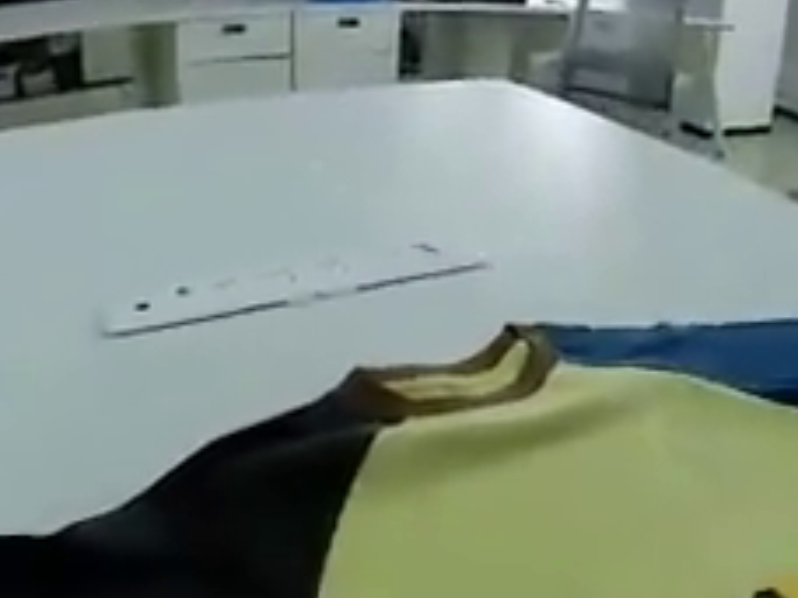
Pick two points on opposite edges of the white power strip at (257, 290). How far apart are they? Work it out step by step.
Real size ≈ 28.5 cm
Edge pixels: (104, 318), (466, 252)
Size in the image = sqrt((466 - 104)^2 + (318 - 252)^2) = 368 px
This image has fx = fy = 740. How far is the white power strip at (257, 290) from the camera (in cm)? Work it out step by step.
Depth = focal length * real size / size in the image = 740 * 28.5 / 368 = 57.3 cm
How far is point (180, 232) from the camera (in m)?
0.629
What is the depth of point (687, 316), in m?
0.507
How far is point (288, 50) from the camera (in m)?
2.397
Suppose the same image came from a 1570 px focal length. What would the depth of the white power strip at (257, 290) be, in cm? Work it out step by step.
Depth = focal length * real size / size in the image = 1570 * 28.5 / 368 = 121.6 cm
